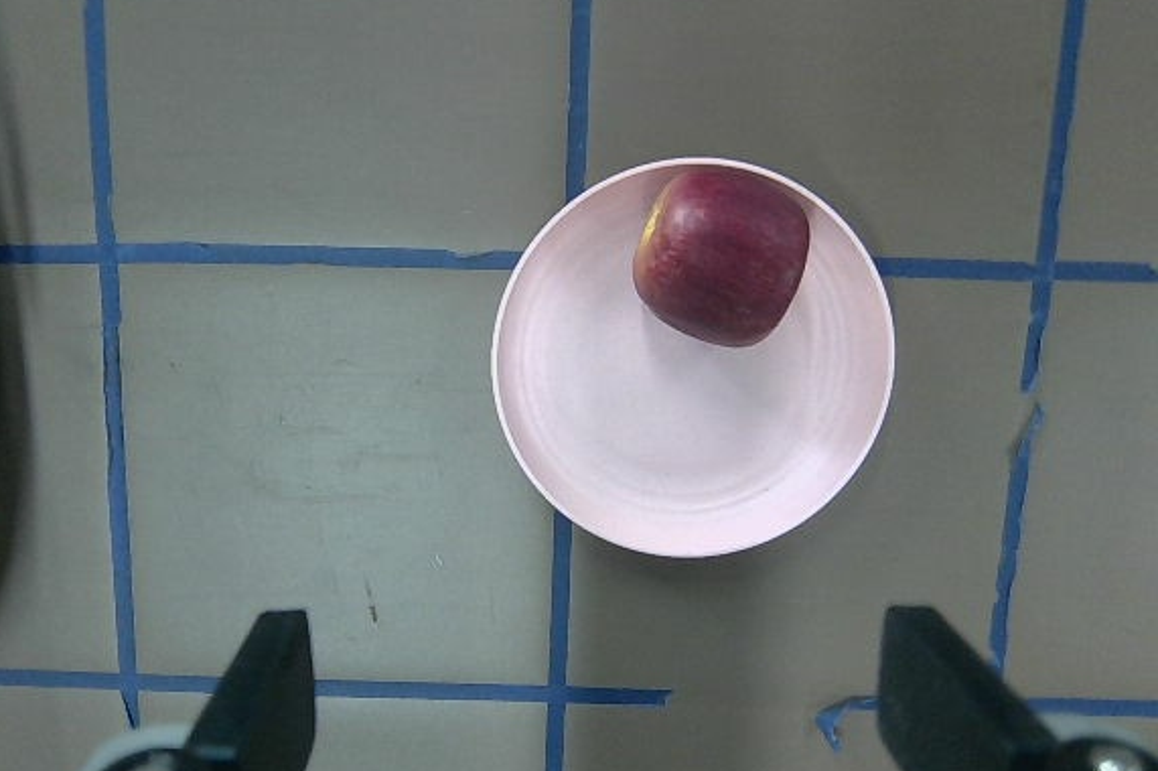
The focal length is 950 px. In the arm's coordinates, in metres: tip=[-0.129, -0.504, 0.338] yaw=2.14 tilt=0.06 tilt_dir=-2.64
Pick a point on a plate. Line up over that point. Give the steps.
Plate: pixel (672, 429)
Spot straight below the gripper: (560, 383)
Offset right in the picture: about 0.058 m
Offset up in the picture: about -0.025 m
Picture right, in the arm's axes = (cos(yaw), sin(yaw)) = (cos(2.14), sin(2.14)) = (-0.539, 0.842)
Picture up, in the arm's axes = (-sin(yaw), cos(yaw)) = (-0.842, -0.539)
Move = offset right * picture right + offset up * picture up = 0.058 * (-0.539, 0.842) + (-0.025) * (-0.842, -0.539) = (-0.010, 0.062) m
New position = tip + move = (-0.129, -0.504) + (-0.010, 0.062) = (-0.139, -0.442) m
Distance to move = sqrt((-0.010)^2 + 0.062^2) = 0.063 m
Lined up before the move (within 0.02 m)? 0.063 >= 0.02, so no
